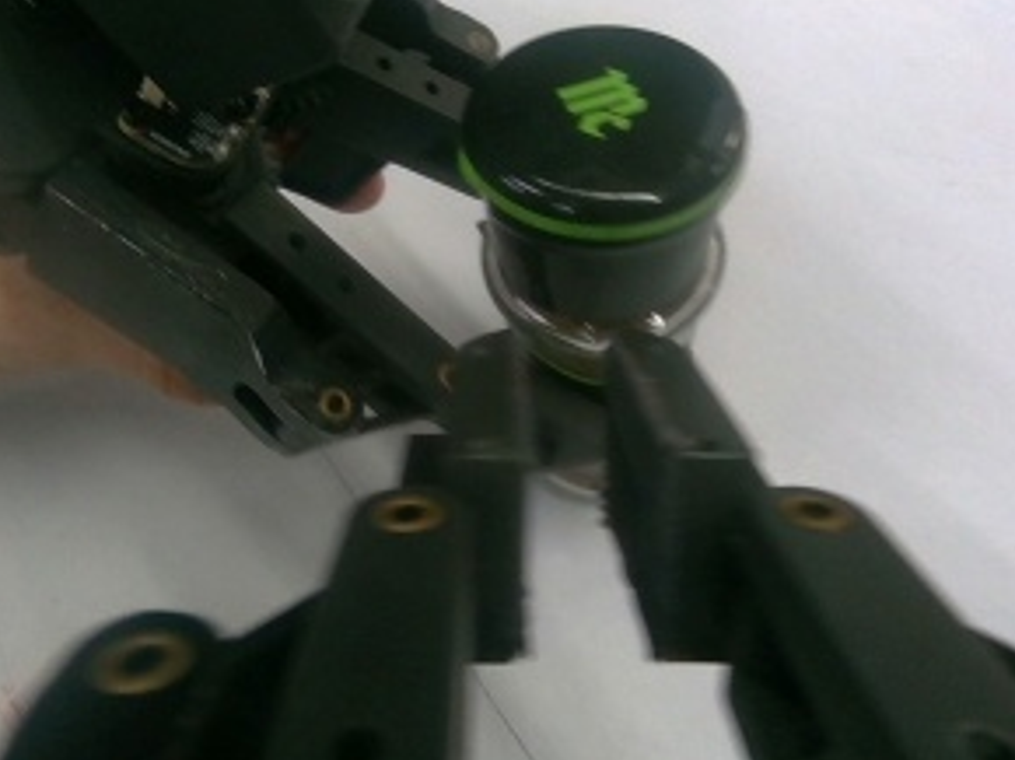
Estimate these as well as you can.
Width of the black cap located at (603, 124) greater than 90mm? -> nope
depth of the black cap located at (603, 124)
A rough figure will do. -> Close to 4in.
